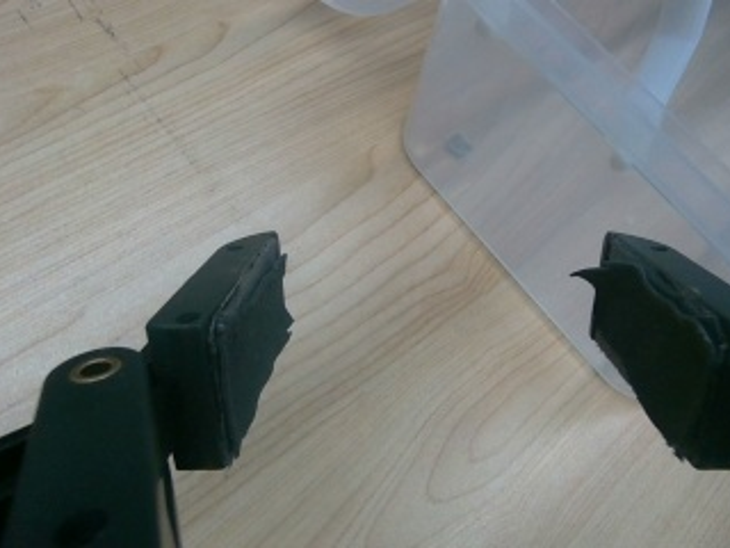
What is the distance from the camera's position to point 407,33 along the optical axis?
0.857ft

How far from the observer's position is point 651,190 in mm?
135

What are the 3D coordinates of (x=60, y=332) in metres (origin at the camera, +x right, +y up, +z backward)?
(-0.106, -0.020, -0.179)

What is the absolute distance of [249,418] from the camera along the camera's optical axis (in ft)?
0.281

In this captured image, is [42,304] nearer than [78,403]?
No

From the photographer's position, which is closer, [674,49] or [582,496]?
[674,49]

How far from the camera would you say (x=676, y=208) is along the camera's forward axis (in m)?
0.125

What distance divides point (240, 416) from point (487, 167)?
0.142 meters

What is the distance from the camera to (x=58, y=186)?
0.656ft

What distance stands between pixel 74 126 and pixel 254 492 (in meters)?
0.163

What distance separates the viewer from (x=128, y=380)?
0.231 feet

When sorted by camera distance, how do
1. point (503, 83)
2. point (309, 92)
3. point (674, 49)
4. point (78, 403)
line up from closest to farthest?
1. point (78, 403)
2. point (674, 49)
3. point (503, 83)
4. point (309, 92)

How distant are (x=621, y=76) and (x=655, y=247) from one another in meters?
0.055

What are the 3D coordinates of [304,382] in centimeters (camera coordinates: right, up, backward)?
(-2.2, -4.0, -18.5)

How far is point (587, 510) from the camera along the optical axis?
0.593 ft

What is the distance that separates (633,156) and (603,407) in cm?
11.4

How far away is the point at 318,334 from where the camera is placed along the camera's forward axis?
192 mm

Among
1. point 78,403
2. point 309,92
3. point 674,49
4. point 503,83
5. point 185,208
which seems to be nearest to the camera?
point 78,403

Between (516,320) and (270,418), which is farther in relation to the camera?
(516,320)

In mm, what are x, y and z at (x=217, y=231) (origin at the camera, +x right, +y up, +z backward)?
(-58, 17, -202)

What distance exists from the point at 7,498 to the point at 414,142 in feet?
0.620

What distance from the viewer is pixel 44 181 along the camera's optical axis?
0.200 m

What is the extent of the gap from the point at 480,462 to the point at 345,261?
0.094 metres
